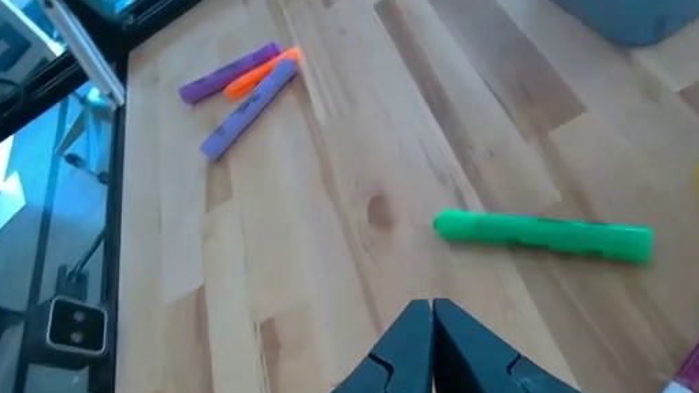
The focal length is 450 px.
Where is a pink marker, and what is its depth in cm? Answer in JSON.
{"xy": [687, 385], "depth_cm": 19.8}
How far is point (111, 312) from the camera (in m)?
0.378
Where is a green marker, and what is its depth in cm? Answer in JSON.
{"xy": [617, 241], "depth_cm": 23.0}
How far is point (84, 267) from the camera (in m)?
0.395
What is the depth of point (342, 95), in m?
0.386
